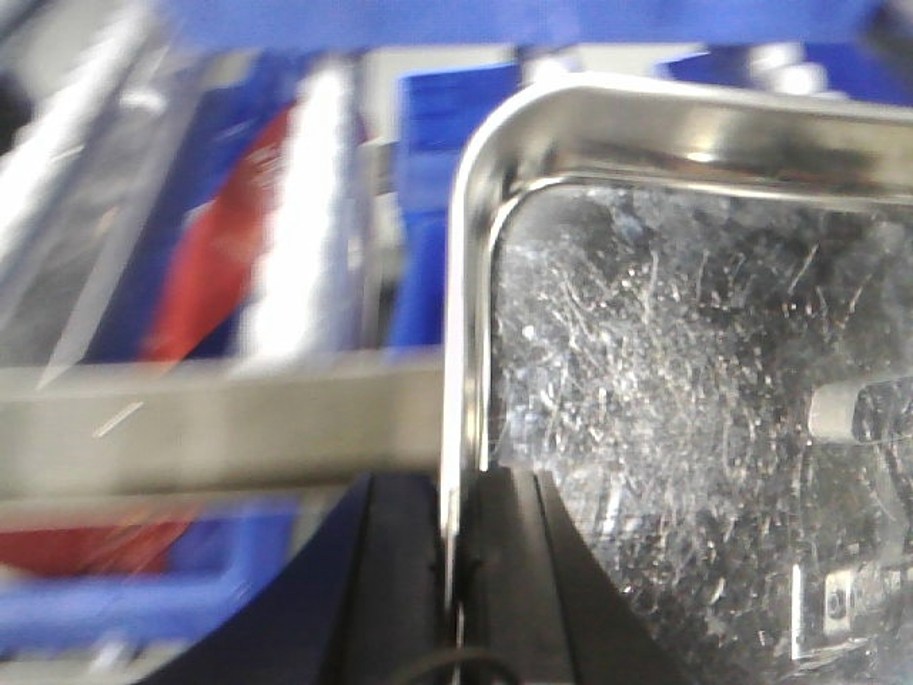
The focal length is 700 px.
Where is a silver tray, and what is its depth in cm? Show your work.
Position in the image: (679, 303)
Edges: (677, 84), (677, 657)
Apparent size = 657 - 84 = 573 px
Real size: about 11.6 cm
Distance from the camera = focal length * real size / apparent size = 700 * 11.6 / 573 = 14.2 cm
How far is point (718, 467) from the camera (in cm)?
14.3
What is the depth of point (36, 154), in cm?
41.1
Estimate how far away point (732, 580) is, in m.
0.14
